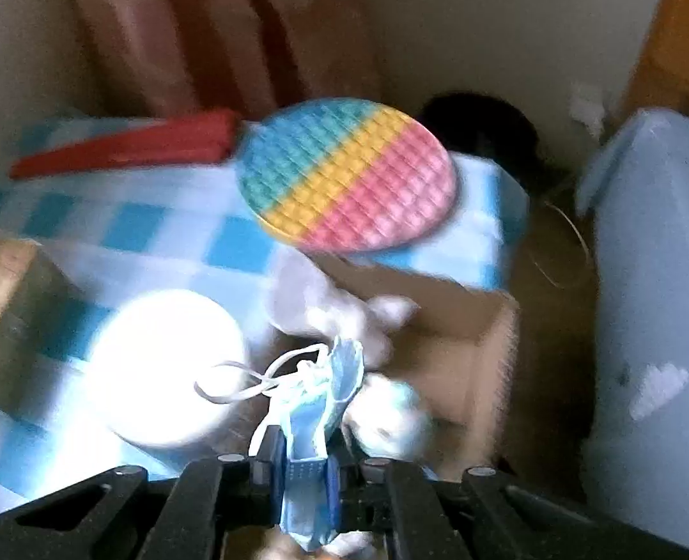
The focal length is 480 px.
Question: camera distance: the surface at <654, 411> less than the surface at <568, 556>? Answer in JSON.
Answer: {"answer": false}

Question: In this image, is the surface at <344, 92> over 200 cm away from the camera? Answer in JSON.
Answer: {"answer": false}

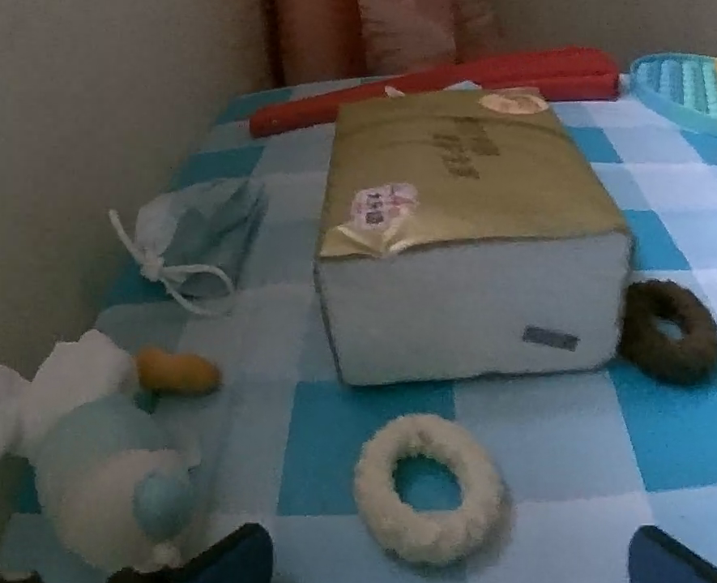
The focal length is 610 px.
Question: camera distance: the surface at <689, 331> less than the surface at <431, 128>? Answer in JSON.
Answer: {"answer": true}

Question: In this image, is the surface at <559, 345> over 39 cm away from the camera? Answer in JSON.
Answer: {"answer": false}

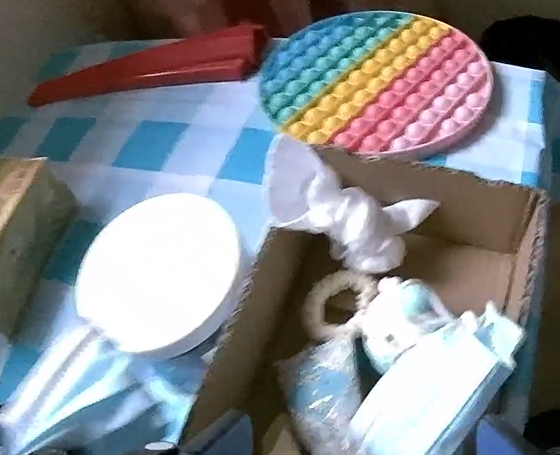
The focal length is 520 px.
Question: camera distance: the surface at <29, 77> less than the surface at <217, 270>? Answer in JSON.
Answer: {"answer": false}

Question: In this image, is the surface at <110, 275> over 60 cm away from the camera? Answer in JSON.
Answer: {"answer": false}

